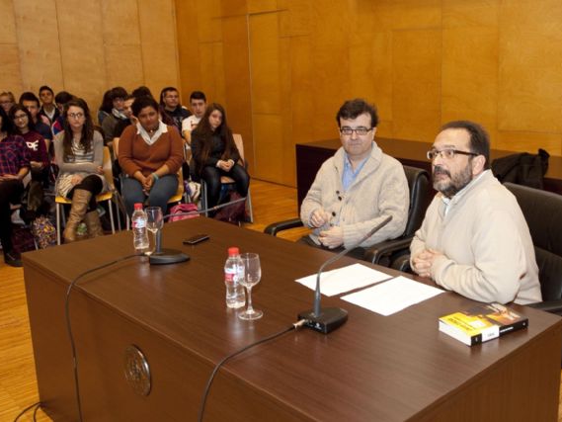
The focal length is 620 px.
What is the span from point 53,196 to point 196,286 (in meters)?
3.89

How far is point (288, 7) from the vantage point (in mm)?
7341

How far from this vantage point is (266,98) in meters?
8.04

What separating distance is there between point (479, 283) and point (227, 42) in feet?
23.1

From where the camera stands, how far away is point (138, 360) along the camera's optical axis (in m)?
2.07

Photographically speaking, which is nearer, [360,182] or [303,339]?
[303,339]

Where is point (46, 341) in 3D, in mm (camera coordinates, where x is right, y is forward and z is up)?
(-1053, 2778, -587)

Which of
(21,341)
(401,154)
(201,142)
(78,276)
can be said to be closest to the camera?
(78,276)

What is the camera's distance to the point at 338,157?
3.43 metres

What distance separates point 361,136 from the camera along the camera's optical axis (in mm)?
3237

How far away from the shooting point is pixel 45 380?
286 centimetres

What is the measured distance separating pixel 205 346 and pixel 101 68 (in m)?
7.75

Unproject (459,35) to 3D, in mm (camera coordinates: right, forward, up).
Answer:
(1582, 5488, 1556)

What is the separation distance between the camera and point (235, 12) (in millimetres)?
8191

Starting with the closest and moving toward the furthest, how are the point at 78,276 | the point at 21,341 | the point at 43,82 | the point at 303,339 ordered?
1. the point at 303,339
2. the point at 78,276
3. the point at 21,341
4. the point at 43,82

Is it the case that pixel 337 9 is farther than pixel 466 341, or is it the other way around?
pixel 337 9

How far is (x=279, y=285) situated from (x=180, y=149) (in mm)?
3527

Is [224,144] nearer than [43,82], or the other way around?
[224,144]

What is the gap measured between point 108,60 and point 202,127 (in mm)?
3576

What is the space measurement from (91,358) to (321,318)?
1.03 metres

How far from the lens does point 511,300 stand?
2.08 metres

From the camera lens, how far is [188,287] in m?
2.31

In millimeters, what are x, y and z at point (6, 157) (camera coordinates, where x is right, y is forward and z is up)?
(-2442, 5486, 474)
